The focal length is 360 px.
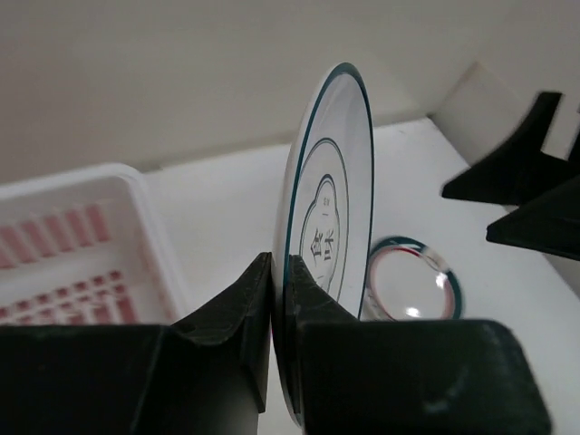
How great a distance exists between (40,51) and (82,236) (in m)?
0.199

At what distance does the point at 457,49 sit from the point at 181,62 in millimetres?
534

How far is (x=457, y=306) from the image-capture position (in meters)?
0.562

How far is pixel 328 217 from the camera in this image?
0.208m

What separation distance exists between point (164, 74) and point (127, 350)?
1.522ft

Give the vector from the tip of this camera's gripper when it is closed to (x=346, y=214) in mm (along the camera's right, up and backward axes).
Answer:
(41, 22, -80)

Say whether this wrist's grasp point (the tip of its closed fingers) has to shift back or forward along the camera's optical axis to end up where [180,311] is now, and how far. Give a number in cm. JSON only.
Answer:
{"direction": "forward", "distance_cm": 16.7}

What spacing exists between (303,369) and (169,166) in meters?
0.584

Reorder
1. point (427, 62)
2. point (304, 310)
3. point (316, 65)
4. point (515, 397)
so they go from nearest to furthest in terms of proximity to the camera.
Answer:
point (515, 397) → point (304, 310) → point (316, 65) → point (427, 62)

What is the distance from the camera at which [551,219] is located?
0.729 feet

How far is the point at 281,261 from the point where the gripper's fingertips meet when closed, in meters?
0.031

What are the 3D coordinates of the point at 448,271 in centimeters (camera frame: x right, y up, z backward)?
(26.3, -8.2, -59.7)

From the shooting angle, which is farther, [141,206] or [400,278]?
[400,278]

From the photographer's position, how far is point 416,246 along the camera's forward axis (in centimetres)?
60.6

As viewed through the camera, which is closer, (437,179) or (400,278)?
(400,278)

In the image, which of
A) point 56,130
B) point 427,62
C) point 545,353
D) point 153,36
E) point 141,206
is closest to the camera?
point 141,206

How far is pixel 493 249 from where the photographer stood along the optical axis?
2.193 ft

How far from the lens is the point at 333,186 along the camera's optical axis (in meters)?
0.212

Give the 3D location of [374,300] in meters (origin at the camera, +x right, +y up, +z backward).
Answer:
(0.123, -0.117, -0.533)

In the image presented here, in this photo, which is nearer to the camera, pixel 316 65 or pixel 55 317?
pixel 55 317

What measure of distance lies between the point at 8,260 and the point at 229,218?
274mm

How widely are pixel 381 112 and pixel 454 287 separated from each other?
383mm

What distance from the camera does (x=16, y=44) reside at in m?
0.333

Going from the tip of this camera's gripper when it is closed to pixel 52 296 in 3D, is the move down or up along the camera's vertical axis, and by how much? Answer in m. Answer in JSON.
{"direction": "down", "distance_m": 0.071}

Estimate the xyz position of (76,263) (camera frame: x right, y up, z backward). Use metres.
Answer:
(-0.269, -0.051, -0.438)

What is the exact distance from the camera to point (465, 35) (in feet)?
2.136

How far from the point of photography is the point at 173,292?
12.69 inches
